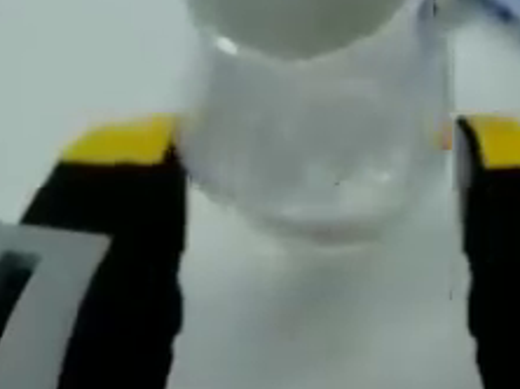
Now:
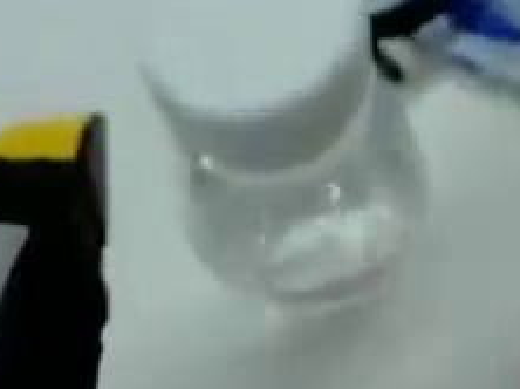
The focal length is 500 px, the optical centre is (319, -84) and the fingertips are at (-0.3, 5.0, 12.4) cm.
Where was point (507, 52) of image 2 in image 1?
out of view
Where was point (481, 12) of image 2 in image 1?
out of view
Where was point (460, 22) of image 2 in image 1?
out of view
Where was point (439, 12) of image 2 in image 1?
out of view
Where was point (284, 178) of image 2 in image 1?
[297, 68]
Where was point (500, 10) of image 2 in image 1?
out of view
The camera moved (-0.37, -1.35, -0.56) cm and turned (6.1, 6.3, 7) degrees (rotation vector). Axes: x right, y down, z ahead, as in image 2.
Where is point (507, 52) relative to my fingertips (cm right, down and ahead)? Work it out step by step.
Match in image 1: out of view, so can't triangulate
Estimated depth ≈ 23.5 cm
Right of the camera ≈ 9.5 cm
Down from the camera ≈ 6.9 cm
Offset = (right, down, depth) - fingertips = (9.5, 6.9, 23.5) - (-0.3, 5.0, 12.4) = (9.8, 1.9, 11.1) cm
Between the fingers? no
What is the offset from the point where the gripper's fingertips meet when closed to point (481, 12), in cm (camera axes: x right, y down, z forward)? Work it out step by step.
Match in image 1: out of view, so can't triangulate
Estimated depth ≈ 25.1 cm
Right of the camera ≈ 8.5 cm
Down from the camera ≈ 5.1 cm
Offset = (right, down, depth) - fingertips = (8.5, 5.1, 25.1) - (-0.3, 5.0, 12.4) = (8.8, 0.1, 12.7) cm
Between the fingers? no
